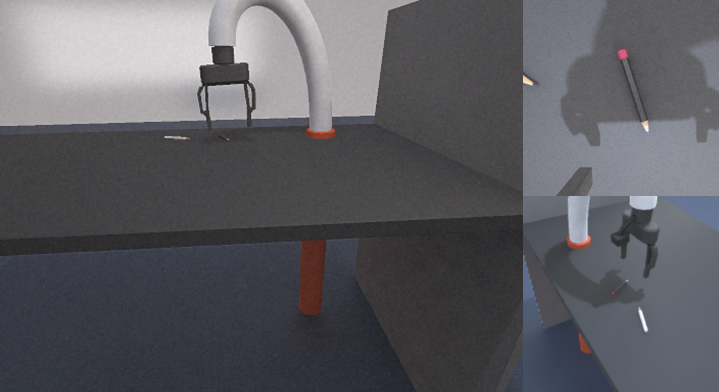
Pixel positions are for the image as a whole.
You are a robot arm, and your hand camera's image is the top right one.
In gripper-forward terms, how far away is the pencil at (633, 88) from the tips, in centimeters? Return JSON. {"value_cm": 3.9}
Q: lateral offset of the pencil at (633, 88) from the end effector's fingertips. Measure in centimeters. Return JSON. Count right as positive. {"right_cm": -1.9}
